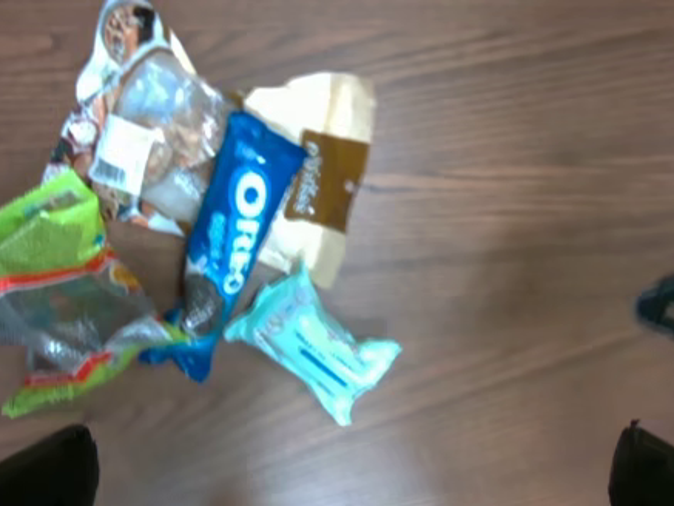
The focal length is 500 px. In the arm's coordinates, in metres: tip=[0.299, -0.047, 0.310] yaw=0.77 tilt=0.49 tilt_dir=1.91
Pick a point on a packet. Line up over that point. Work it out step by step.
Packet: at (286, 326)
Where the gripper would land: (264, 317)
Offset right in the picture ≈ 0.016 m
Offset up in the picture ≈ -0.007 m
Picture right, in the arm's axes = (cos(yaw), sin(yaw)) = (cos(0.77), sin(0.77)) = (0.718, 0.696)
Picture up, in the arm's axes = (-sin(yaw), cos(yaw)) = (-0.696, 0.718)
Move = offset right × picture right + offset up × picture up = 0.016 × (0.718, 0.696) + (-0.007) × (-0.696, 0.718) = (0.016, 0.006) m
Goal = tip + move = (0.299, -0.047) + (0.016, 0.006) = (0.315, -0.041) m
Length of the move = √(0.016² + 0.006²) = 0.017 m
Lined up before the move (within 0.02 m)? 0.017 < 0.02, so yes
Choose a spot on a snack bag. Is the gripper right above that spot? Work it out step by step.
Snack bag: at (31, 276)
Where the gripper would land: (264, 317)
Offset right in the picture ≈ -0.149 m
Offset up in the picture ≈ 0.029 m
Picture right, in the arm's axes = (cos(yaw), sin(yaw)) = (cos(0.77), sin(0.77)) = (0.718, 0.696)
Picture up, in the arm's axes = (-sin(yaw), cos(yaw)) = (-0.696, 0.718)
Move = offset right × picture right + offset up × picture up = -0.149 × (0.718, 0.696) + 0.029 × (-0.696, 0.718) = (-0.127, -0.083) m
Goal = tip + move = (0.299, -0.047) + (-0.127, -0.083) = (0.172, -0.130) m
Length of the move = √((-0.127)² + (-0.083)²) = 0.152 m
Lined up (within 0.02 m)? 0.152 ≥ 0.02, so no
